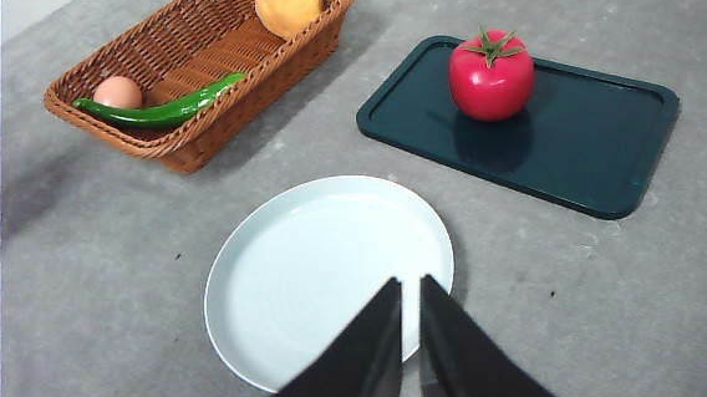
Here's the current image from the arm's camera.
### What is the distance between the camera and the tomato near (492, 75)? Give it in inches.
18.4 in

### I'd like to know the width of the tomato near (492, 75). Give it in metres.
0.073 m

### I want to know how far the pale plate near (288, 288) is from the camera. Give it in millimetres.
423 mm

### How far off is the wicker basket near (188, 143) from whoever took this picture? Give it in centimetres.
48.6 cm

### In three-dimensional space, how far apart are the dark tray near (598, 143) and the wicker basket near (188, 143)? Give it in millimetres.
352 mm

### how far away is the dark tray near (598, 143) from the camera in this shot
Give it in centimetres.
48.2 cm

